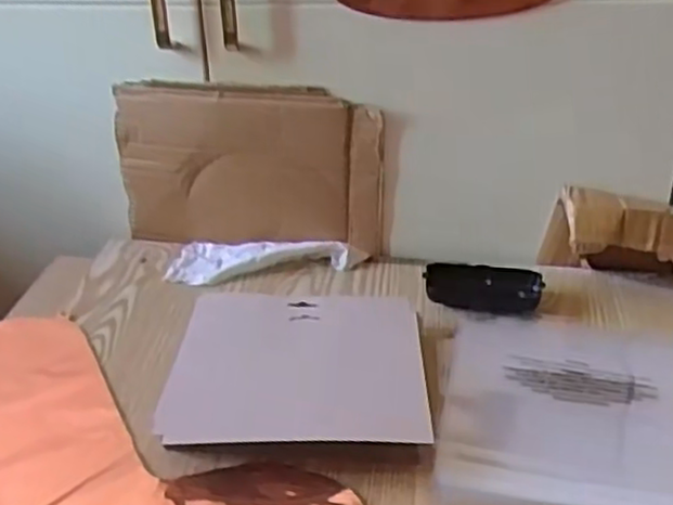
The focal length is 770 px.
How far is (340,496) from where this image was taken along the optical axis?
0.546 m

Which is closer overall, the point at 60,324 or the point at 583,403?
the point at 583,403

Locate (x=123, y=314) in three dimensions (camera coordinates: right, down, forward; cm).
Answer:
(-21.1, 6.2, 76.1)

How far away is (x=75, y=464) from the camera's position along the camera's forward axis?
580 millimetres

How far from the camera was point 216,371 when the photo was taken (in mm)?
630

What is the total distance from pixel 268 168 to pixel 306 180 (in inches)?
1.73

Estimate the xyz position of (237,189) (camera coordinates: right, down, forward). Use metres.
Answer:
(-0.110, -0.071, 0.865)

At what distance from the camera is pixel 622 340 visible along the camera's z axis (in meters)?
0.705

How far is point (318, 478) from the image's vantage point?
1.856 ft

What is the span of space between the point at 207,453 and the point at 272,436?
5.4cm

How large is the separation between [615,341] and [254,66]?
43.5 centimetres

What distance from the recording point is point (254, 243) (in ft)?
2.834

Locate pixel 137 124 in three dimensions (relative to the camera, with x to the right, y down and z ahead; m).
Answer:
(-0.216, -0.139, 0.834)

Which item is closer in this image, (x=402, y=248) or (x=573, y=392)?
(x=573, y=392)

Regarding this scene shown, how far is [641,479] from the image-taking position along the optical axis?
21.84 inches

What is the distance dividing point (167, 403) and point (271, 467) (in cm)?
9.3

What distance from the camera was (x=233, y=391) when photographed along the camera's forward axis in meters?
0.617

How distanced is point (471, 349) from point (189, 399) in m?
0.254

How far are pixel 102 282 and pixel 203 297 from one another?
150 millimetres

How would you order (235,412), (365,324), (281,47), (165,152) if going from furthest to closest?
(165,152)
(281,47)
(365,324)
(235,412)

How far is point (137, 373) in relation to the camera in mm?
681

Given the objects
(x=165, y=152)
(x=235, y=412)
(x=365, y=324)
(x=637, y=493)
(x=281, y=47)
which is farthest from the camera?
(x=165, y=152)

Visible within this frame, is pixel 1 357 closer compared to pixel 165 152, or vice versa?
pixel 1 357
